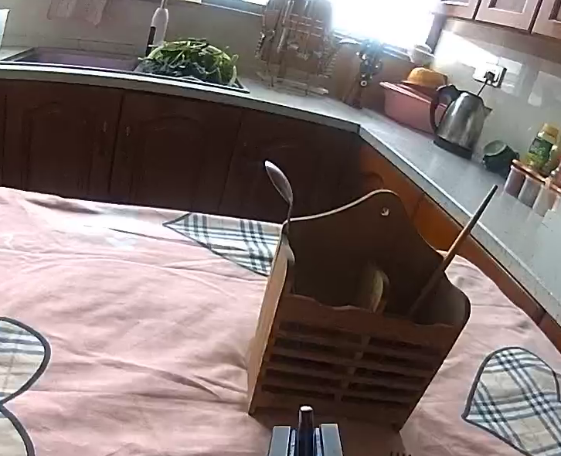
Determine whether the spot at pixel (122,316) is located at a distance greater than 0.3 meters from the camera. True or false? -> true
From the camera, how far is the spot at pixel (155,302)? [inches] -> 17.9 inches
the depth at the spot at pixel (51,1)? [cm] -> 153.6 centimeters
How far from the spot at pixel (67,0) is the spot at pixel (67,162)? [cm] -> 74.3 centimeters
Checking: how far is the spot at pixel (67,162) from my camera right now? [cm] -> 132.1 centimeters
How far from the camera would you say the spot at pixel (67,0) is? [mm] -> 1548 millimeters
